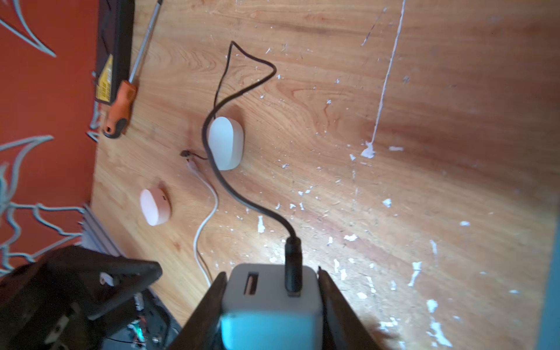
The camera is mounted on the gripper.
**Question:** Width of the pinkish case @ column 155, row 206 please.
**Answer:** 1.9 in

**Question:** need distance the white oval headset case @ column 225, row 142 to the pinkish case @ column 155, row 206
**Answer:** 6.8 in

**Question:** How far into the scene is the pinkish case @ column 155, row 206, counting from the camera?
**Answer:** 12.1 in

